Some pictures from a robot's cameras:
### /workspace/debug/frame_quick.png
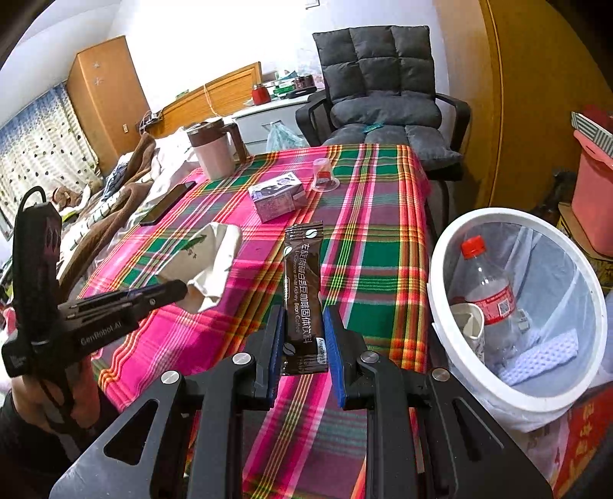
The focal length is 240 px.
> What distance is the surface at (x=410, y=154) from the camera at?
Somewhere near 0.372 m.
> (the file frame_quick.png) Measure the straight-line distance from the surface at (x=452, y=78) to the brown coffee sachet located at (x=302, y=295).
I'd say 1.162 m.
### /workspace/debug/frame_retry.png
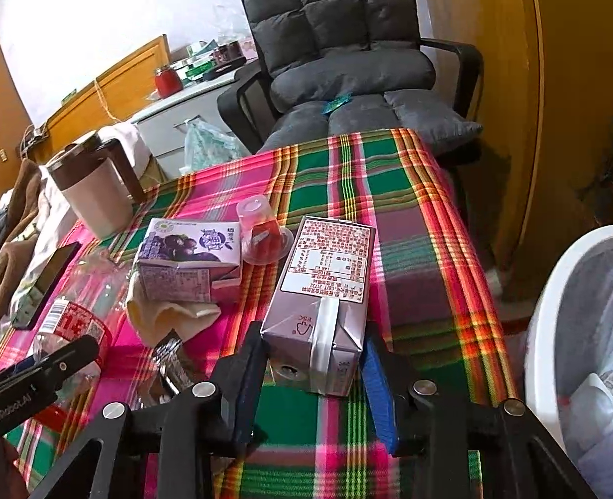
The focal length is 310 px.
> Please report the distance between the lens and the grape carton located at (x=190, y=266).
Close to 0.182 m.
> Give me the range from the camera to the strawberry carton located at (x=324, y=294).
About 0.112 m.
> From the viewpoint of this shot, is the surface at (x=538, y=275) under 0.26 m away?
no
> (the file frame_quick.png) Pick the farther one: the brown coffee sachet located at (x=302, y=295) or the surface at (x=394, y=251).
The surface at (x=394, y=251), it's more distant.
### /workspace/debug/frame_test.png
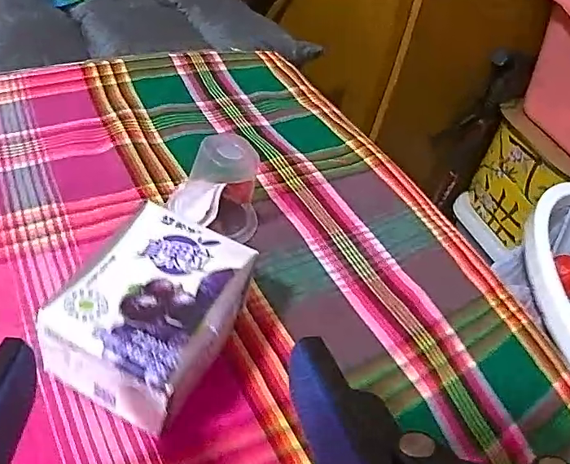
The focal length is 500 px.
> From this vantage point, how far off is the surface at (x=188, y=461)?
Roughly 0.157 m.
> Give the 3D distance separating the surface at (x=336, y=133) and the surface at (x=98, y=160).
Around 0.155 m.
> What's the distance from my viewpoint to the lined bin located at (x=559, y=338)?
The depth is 0.247 m.
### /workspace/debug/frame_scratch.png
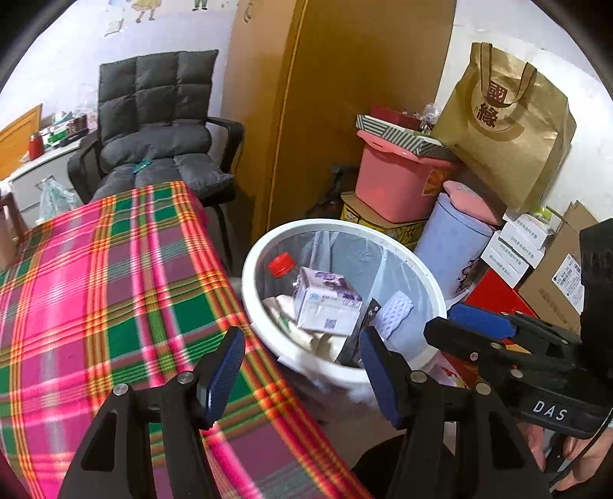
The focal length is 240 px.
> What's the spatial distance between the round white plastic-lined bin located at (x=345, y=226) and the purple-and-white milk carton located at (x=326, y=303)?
roughly 0.182 m
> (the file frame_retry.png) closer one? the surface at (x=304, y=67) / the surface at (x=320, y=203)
It looks like the surface at (x=320, y=203) is nearer.
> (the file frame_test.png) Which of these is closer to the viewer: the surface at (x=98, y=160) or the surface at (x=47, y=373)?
Pretty sure it's the surface at (x=47, y=373).
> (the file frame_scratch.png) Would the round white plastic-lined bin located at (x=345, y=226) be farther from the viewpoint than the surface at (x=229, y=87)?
no
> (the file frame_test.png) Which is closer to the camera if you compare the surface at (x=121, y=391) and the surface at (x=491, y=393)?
It looks like the surface at (x=121, y=391) is nearer.
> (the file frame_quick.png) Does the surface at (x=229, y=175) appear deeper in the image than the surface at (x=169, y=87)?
no
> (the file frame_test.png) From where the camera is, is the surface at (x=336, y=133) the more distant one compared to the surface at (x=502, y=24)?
no
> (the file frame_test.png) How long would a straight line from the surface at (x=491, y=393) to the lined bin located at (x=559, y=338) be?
approx 0.072 m
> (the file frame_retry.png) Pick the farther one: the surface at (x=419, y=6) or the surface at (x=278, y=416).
The surface at (x=419, y=6) is the farther one.
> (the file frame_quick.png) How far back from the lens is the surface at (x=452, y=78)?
The camera is 0.650 m from the surface at (x=452, y=78).
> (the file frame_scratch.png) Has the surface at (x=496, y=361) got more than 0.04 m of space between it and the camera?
yes
